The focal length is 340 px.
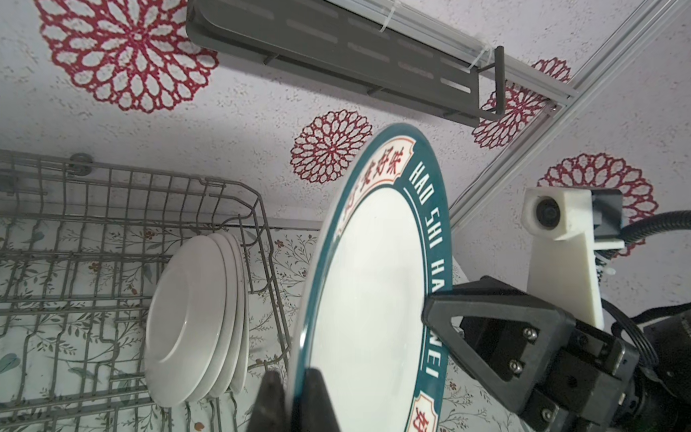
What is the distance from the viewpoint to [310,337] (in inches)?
3.61

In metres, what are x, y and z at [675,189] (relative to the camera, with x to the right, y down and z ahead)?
(0.561, -0.046, 0.675)

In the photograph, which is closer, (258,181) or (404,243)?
(404,243)

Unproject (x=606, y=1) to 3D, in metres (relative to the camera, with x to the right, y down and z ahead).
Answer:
(0.452, -0.354, 0.650)

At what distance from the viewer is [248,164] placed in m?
0.601

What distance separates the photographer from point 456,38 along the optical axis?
0.534 m

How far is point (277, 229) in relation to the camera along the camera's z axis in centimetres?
67.9

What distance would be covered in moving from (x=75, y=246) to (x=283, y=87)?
0.384m

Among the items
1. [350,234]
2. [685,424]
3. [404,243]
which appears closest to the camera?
[350,234]

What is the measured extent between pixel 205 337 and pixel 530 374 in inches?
10.72

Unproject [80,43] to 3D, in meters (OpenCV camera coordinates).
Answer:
(-0.323, -0.197, 0.357)

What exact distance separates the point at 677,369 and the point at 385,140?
24.3 centimetres

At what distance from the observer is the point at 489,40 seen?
1.990ft

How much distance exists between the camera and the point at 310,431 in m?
0.072

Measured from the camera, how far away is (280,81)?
507 millimetres

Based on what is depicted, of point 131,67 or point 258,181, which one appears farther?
point 258,181

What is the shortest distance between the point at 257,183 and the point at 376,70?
31.5 cm

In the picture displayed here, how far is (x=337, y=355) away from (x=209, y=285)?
248mm

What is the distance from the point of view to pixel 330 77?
41.6 centimetres

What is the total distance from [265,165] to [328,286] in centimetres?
52.0

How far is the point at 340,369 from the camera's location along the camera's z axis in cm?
14.7

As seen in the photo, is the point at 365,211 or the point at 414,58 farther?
the point at 414,58

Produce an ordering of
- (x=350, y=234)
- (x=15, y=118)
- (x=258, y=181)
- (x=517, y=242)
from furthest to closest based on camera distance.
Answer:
1. (x=517, y=242)
2. (x=258, y=181)
3. (x=15, y=118)
4. (x=350, y=234)
